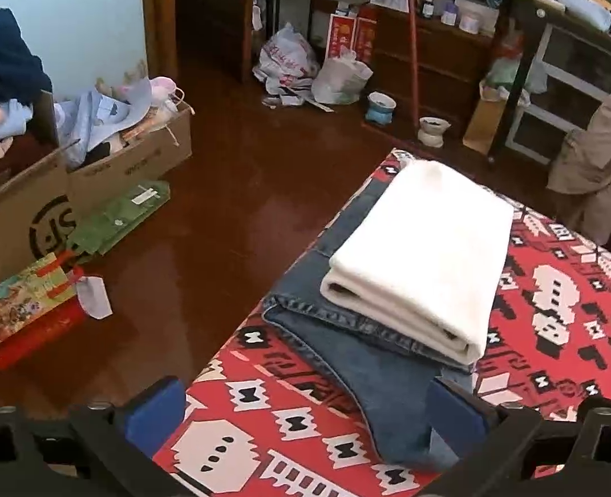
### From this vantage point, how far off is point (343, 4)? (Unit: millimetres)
1833 mm

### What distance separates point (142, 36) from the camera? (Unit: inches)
54.2 in

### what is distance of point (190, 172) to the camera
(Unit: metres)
1.447 m

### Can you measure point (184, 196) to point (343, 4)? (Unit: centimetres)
126.9 cm

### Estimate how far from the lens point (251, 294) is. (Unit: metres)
1.100 m

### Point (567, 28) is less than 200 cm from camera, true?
Yes

